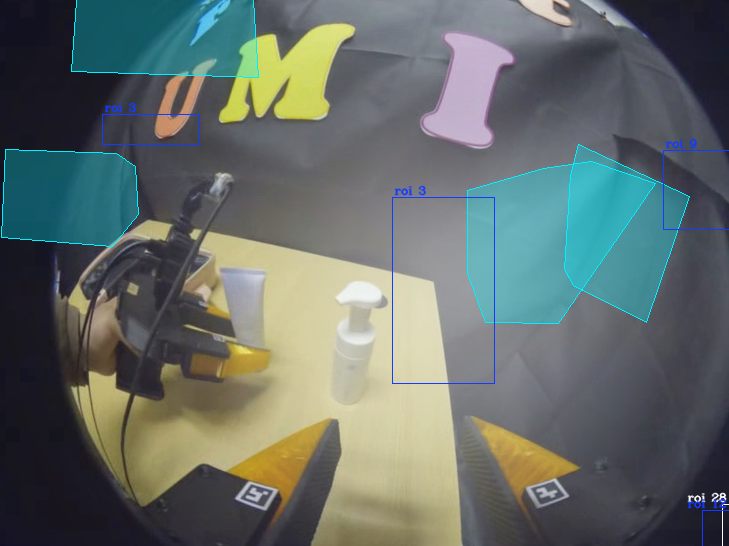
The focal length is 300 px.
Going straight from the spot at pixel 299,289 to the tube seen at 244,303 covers 0.275m.
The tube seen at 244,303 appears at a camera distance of 0.340m.
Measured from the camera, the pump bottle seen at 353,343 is 0.322m away.
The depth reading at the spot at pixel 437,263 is 0.759m.
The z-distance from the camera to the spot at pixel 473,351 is 0.911m.
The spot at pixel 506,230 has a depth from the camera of 0.698m.
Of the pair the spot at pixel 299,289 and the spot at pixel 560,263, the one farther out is the spot at pixel 560,263.
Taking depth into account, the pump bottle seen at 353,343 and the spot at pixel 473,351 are 0.726m apart.
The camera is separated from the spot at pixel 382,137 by 0.605m.
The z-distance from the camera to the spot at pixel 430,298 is 0.686m.
